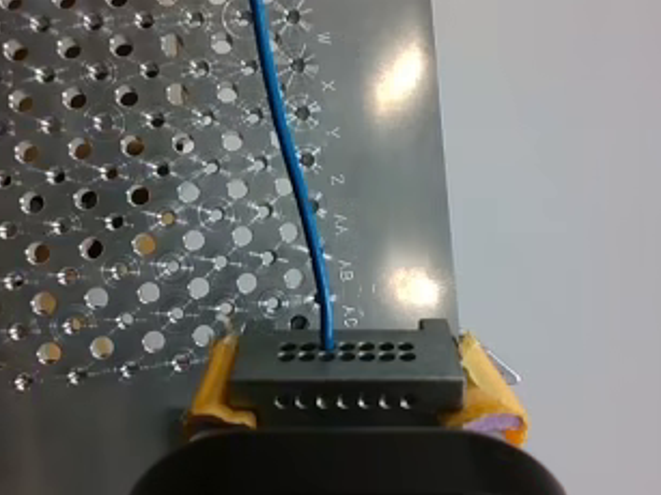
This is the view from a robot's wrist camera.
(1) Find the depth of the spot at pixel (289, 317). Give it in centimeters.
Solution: 27.5 cm
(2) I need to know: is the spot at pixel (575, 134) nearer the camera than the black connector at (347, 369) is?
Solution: No
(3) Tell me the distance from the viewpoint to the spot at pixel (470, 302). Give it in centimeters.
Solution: 30.5 cm
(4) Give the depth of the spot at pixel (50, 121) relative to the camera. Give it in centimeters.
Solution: 26.0 cm
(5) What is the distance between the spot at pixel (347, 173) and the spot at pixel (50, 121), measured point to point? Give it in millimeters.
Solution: 121 mm
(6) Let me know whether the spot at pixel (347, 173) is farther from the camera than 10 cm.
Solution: Yes
